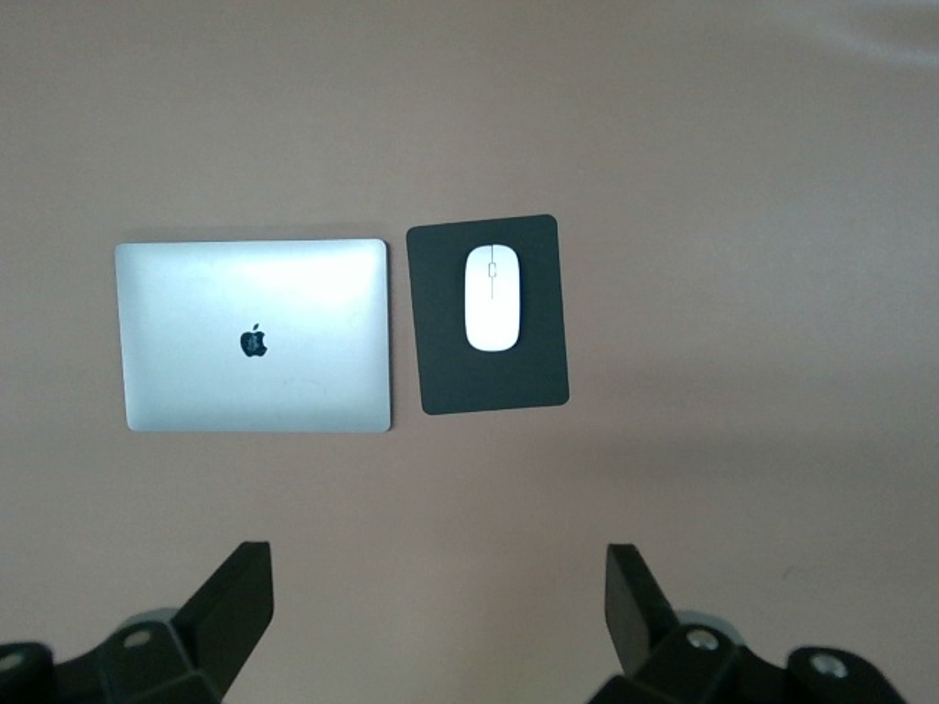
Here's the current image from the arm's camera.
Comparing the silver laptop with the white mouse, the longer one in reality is the silver laptop.
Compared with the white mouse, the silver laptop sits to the left in the photo.
